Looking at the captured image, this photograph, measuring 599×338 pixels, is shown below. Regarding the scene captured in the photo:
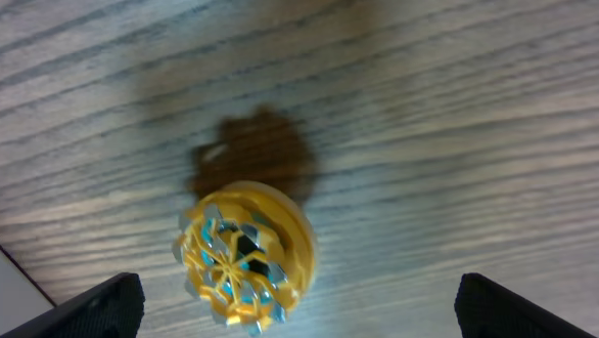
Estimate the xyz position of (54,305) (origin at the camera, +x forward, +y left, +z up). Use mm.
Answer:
(169, 128, -71)

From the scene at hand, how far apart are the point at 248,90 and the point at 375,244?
0.301 feet

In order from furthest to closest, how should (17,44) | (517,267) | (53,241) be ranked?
(517,267), (53,241), (17,44)

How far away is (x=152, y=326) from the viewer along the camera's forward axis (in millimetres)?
182

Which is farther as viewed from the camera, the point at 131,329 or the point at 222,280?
the point at 222,280

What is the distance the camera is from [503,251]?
0.163 metres

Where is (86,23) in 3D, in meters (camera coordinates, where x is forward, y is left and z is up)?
(0.098, 0.064, 0.044)

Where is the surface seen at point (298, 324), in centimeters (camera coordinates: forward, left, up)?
(18.8, 0.0, -8.8)

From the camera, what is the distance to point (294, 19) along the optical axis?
10.1cm

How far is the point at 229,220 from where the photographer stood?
0.106 meters

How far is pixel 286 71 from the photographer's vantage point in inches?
4.31

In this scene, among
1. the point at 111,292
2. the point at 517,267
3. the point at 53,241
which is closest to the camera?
the point at 111,292

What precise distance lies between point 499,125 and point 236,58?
9.9cm

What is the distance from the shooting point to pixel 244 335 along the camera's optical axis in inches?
7.55

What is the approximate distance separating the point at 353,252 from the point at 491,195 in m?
0.065

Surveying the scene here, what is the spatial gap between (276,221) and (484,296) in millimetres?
61

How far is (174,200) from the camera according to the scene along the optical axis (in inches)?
5.34

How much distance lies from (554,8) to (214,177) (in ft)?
0.419

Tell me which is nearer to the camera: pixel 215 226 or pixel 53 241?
pixel 215 226

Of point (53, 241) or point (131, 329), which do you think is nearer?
point (131, 329)

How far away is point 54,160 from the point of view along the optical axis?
123mm

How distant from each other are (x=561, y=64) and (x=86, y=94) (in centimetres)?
16.1

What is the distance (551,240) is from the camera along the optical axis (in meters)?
0.161
